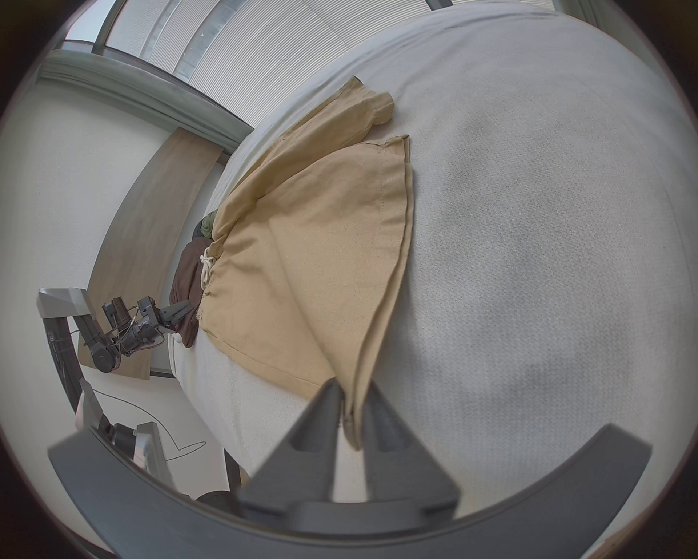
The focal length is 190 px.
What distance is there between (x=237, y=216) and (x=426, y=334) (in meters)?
0.311

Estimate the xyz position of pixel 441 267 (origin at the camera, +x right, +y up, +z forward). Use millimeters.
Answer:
(57, 7, 106)

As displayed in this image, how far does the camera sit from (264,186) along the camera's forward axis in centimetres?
22.1

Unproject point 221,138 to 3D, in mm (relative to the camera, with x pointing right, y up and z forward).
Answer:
(-868, 972, 948)

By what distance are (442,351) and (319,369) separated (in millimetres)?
86

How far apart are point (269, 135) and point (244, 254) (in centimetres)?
50.9

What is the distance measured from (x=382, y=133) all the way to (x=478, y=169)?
116mm

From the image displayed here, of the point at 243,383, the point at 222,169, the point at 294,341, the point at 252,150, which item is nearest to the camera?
the point at 294,341

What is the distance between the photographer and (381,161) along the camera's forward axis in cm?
13.4

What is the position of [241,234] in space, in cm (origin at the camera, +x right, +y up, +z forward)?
(-16.3, 6.9, 26.4)

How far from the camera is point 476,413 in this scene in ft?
0.233

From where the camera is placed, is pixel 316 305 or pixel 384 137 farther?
pixel 384 137

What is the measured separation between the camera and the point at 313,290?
0.456 feet

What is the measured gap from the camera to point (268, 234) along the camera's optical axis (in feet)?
0.720

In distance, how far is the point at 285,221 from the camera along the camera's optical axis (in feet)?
0.646

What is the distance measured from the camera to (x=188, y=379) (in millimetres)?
387

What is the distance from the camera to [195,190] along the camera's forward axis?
34.82 inches

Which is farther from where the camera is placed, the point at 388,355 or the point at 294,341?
the point at 294,341

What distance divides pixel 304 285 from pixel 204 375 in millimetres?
349

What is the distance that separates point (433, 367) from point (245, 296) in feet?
0.720

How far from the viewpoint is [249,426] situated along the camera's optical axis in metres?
0.170

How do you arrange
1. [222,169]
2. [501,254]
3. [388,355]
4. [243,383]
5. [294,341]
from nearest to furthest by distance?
[501,254]
[388,355]
[294,341]
[243,383]
[222,169]
